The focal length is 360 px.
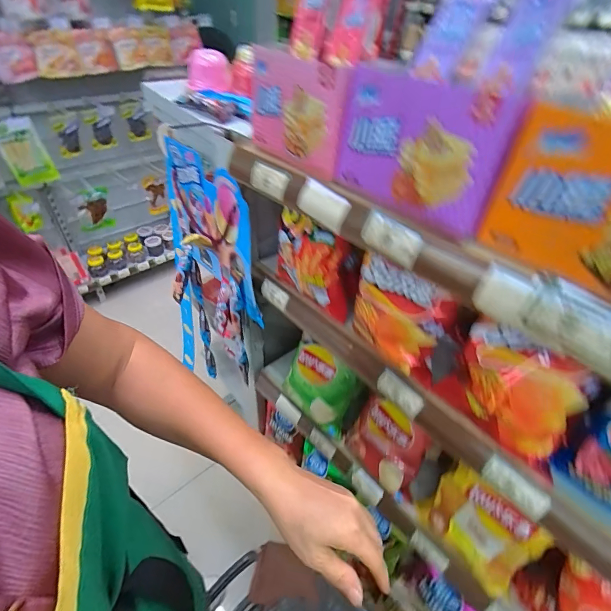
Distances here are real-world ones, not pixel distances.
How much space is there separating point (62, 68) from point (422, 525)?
5.671 ft

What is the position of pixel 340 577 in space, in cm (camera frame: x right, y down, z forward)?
(3.1, 24.1, 32.3)

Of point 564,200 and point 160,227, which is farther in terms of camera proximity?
point 160,227

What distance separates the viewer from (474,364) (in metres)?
0.378

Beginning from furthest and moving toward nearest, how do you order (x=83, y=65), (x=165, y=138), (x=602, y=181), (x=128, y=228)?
(x=128, y=228), (x=83, y=65), (x=165, y=138), (x=602, y=181)

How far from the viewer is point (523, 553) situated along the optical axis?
0.454m

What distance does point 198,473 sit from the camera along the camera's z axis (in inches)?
55.15

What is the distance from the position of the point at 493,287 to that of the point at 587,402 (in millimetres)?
149

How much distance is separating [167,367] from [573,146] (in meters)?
0.384

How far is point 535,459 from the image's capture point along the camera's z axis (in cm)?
36.7

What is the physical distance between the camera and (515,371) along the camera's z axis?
0.351 meters

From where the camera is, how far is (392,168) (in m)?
0.337

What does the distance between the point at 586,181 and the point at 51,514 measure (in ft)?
1.203

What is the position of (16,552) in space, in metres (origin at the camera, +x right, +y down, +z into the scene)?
(-0.135, 0.115, 0.170)

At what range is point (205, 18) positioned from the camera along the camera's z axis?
4.525 feet

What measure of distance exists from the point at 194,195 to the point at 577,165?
1.846 feet

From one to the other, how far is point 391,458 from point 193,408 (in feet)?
1.225

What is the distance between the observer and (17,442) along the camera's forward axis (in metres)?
0.178

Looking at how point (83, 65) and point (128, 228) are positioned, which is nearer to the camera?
point (83, 65)

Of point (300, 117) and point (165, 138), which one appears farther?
point (165, 138)

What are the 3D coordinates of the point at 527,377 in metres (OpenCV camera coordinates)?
(0.210, 0.068, 0.346)

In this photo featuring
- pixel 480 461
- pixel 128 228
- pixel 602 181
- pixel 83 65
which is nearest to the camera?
pixel 602 181

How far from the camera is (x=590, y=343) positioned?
0.833 ft
